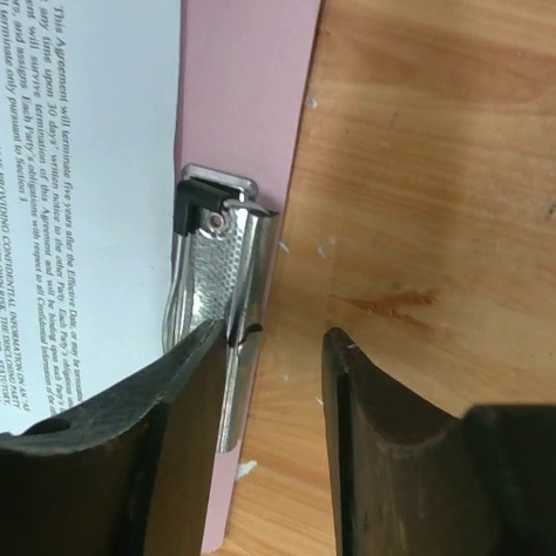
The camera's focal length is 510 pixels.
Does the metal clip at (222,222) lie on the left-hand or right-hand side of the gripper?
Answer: For the metal clip at (222,222), it's left.
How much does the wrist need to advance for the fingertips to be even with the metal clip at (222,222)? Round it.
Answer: The metal clip at (222,222) is 2 cm ahead.
